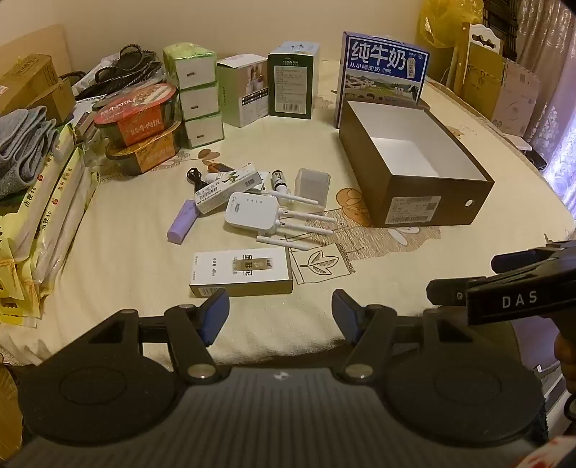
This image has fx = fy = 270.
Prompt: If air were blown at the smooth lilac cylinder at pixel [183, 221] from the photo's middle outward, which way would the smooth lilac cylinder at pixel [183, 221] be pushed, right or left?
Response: left

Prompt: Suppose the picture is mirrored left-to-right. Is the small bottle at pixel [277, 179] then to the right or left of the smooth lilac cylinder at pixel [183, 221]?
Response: left

